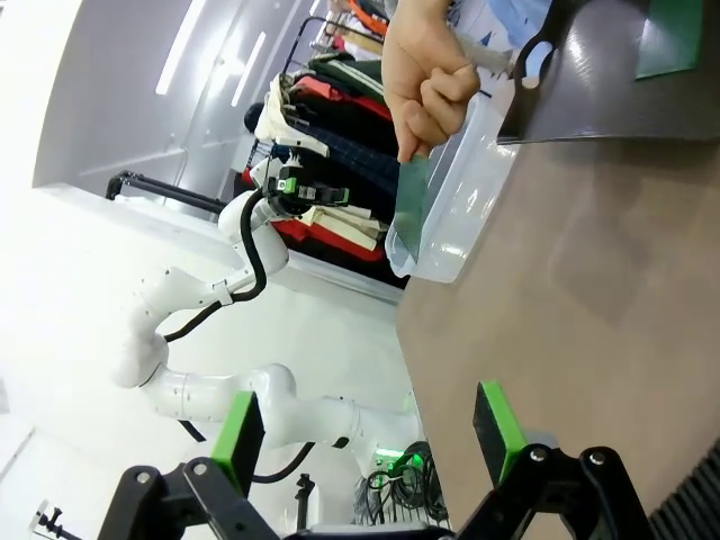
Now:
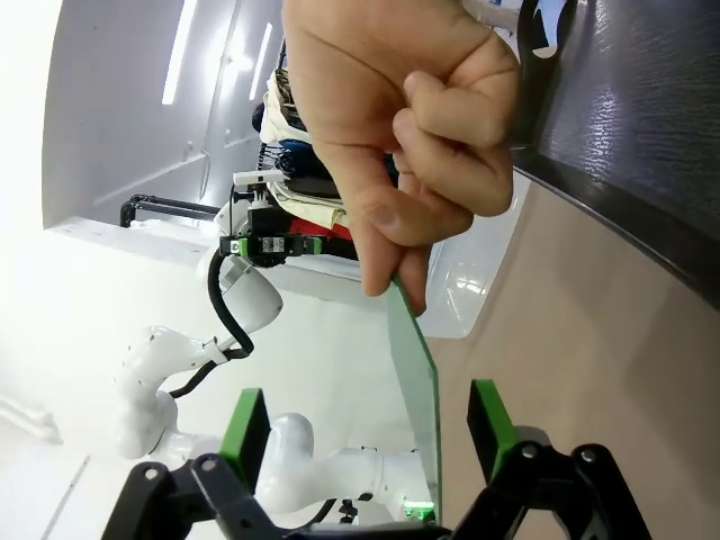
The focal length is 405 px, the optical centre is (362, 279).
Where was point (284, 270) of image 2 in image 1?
hidden
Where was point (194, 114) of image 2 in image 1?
[181, 108]
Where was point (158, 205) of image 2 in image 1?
[144, 183]
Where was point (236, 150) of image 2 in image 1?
[212, 151]
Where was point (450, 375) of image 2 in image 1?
[434, 316]
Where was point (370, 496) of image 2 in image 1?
[346, 441]
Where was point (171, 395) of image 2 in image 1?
[165, 338]
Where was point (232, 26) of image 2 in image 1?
[230, 30]
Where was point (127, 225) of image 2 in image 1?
[112, 198]
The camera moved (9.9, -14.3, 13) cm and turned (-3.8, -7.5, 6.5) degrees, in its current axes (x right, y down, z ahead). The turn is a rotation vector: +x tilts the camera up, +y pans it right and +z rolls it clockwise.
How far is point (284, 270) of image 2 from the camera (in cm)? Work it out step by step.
In image 1: hidden, so can't triangulate
Estimated depth ≈ 196.4 cm
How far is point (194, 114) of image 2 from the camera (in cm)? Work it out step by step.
In image 1: (181, 108)
Lens distortion: too large to triangulate
Estimated depth ≈ 332.7 cm
